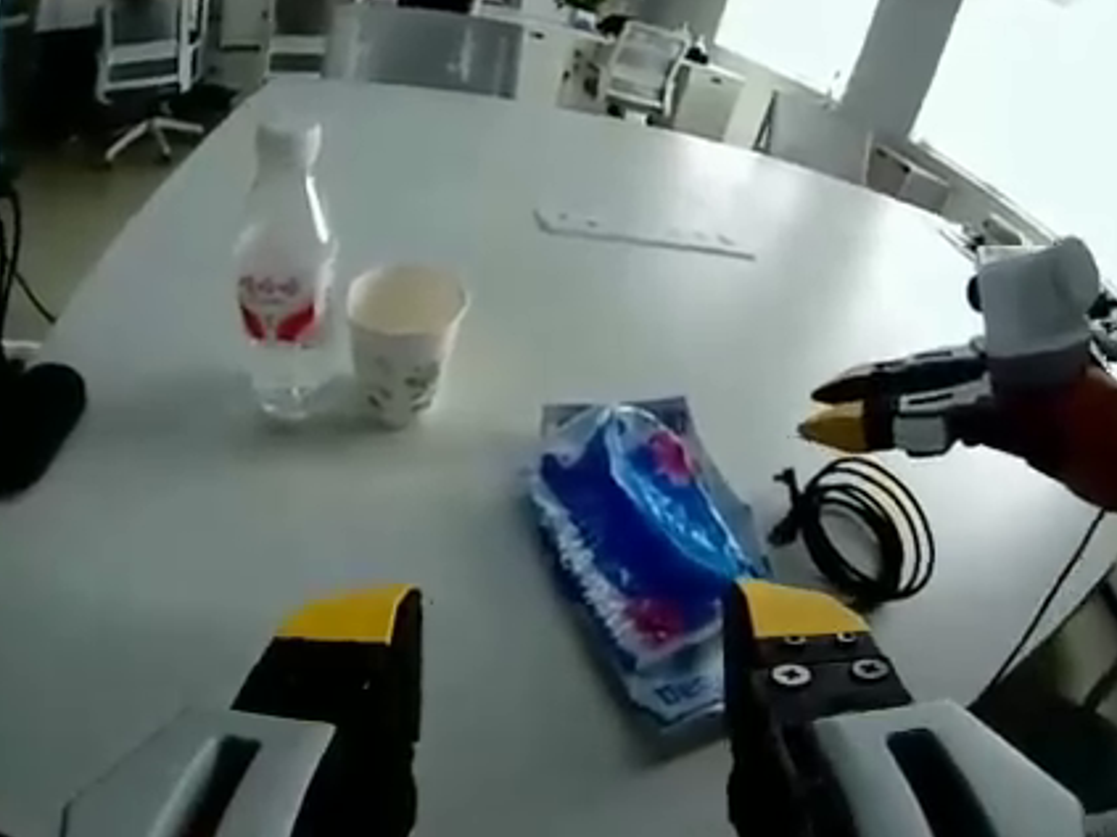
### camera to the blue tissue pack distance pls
26.9 cm

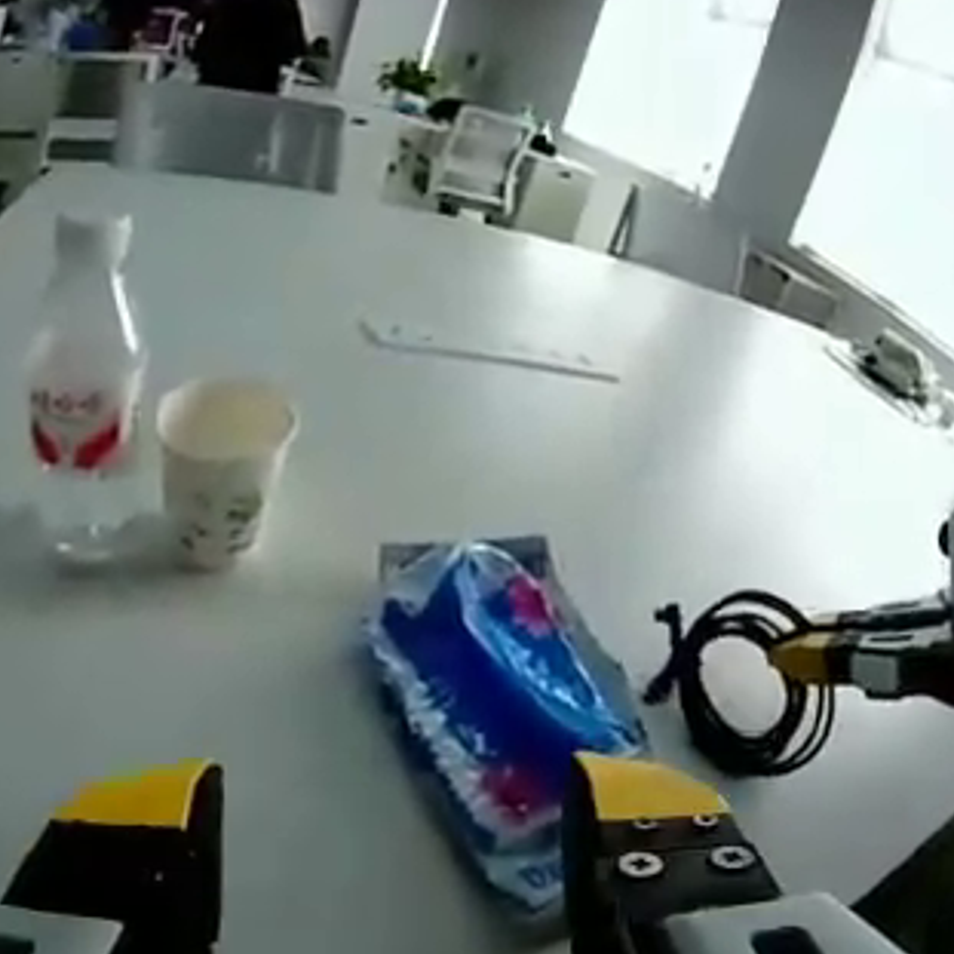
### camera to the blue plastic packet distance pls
27.3 cm

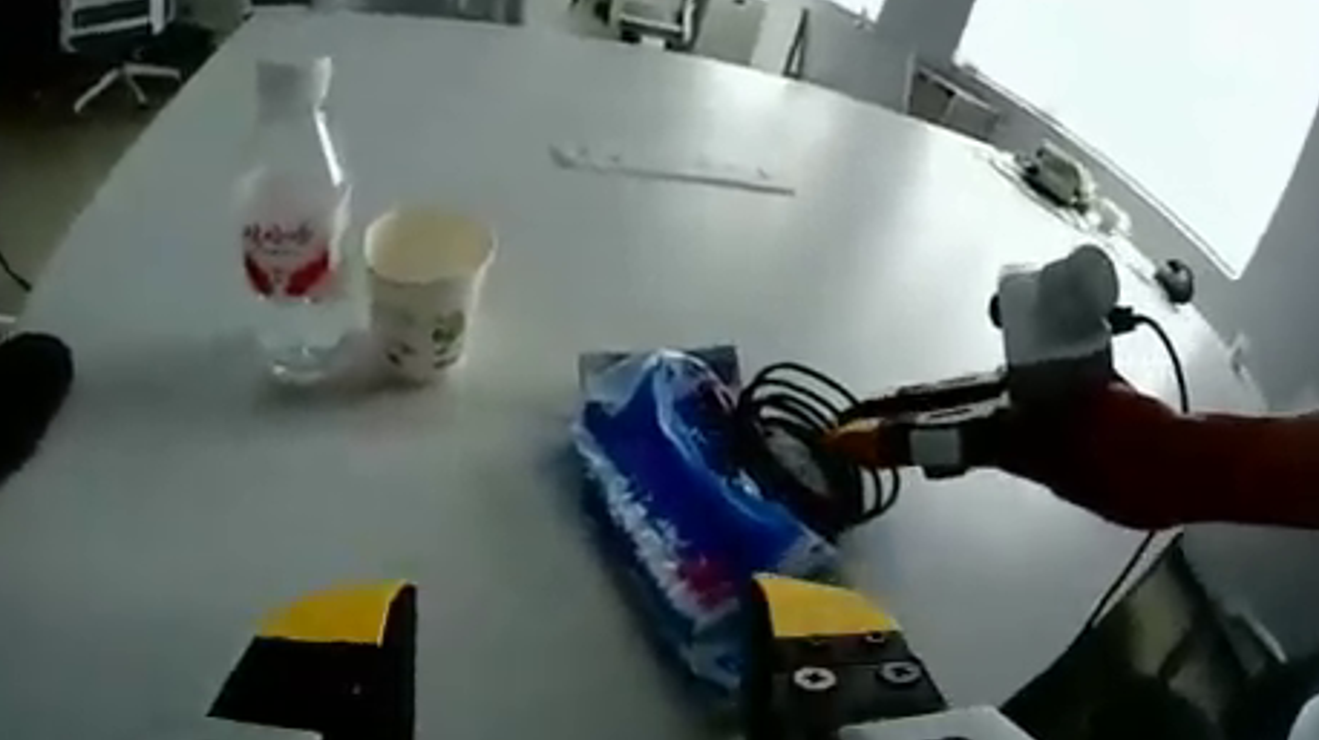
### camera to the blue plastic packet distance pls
26.6 cm

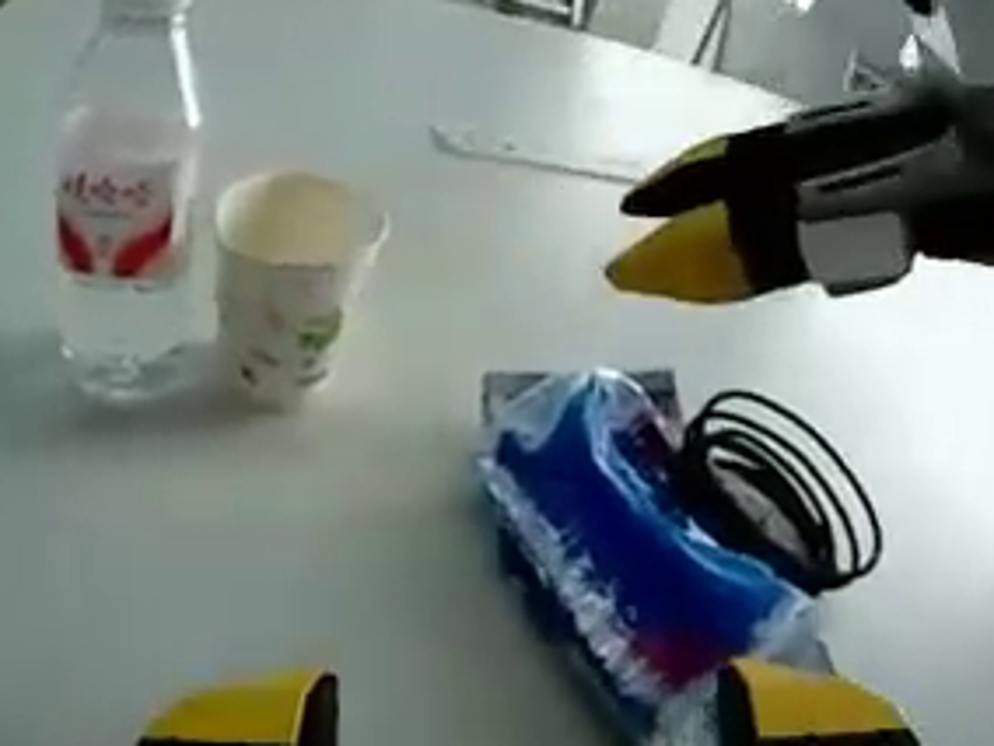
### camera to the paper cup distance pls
30.1 cm

